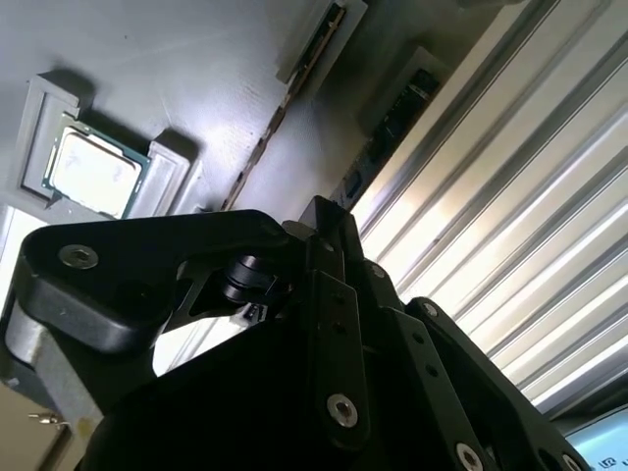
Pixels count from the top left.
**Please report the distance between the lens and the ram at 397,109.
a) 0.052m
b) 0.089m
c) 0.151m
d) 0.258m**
c

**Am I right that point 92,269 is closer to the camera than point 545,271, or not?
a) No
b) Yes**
b

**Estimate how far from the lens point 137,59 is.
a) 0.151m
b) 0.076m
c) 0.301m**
a

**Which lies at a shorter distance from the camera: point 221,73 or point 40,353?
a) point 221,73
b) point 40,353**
b

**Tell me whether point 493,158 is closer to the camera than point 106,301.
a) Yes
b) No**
b

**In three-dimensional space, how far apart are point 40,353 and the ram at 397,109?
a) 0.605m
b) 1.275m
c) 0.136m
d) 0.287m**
c

